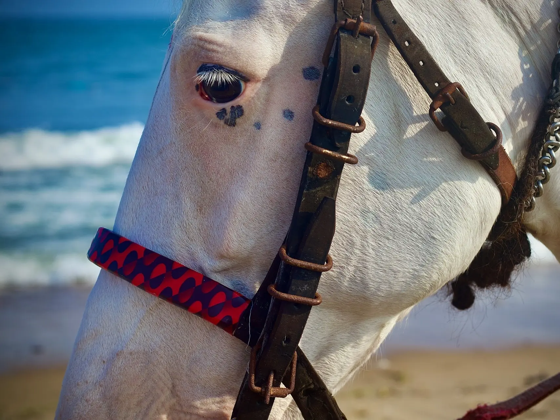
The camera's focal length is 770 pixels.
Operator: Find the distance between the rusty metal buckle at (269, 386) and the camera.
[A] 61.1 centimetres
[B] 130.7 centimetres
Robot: A
